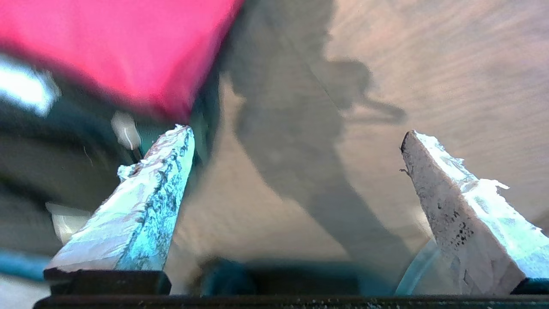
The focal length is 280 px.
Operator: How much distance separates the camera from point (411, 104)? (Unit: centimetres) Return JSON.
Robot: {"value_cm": 30.8}
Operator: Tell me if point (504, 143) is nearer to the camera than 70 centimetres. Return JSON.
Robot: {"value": true}
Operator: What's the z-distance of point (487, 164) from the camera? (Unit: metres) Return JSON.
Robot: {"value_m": 0.366}
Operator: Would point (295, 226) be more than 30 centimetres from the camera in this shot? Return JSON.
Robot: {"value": true}
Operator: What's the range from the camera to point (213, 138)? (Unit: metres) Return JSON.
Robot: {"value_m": 0.344}
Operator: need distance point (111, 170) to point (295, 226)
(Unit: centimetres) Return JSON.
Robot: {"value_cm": 29.0}
